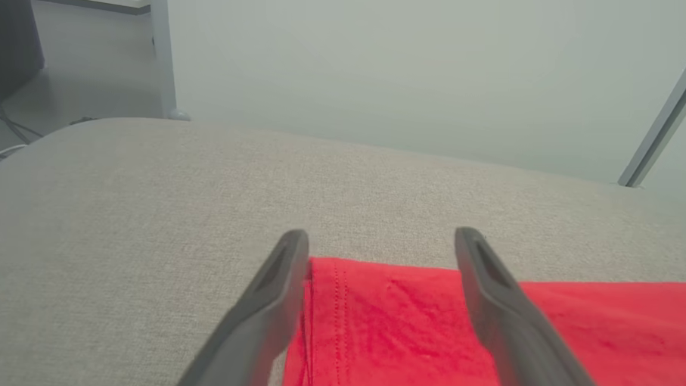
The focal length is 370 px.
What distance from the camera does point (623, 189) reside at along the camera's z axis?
43.2 cm

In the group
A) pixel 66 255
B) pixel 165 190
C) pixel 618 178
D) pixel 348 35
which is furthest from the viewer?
pixel 618 178

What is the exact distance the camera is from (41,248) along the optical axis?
0.25 meters

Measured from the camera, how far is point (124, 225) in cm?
27.5

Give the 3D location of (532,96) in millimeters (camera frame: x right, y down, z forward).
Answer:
(361, -185, 677)

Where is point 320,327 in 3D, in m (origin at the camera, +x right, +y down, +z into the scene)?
(-0.012, 0.071, 0.200)

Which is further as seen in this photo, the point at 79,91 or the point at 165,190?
the point at 79,91

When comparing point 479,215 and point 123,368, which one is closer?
point 123,368

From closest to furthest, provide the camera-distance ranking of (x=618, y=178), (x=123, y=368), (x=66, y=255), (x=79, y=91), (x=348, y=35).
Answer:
(x=123, y=368) → (x=66, y=255) → (x=348, y=35) → (x=618, y=178) → (x=79, y=91)

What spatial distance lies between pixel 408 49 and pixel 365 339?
570mm

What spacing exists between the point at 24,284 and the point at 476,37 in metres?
0.66

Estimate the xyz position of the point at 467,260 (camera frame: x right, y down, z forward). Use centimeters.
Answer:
(3.1, 1.7, 8.9)

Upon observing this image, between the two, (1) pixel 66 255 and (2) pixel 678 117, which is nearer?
(1) pixel 66 255

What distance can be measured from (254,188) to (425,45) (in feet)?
1.52

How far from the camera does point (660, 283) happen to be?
26.6cm

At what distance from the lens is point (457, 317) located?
21.1 cm

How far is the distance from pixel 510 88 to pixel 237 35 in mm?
501

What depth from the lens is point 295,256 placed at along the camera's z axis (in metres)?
0.09

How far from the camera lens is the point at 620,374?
19.2 centimetres

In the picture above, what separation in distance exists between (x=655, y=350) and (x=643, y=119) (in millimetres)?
683

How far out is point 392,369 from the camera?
18.9cm

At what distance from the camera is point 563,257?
29.0 cm

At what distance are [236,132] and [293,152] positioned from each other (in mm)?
81
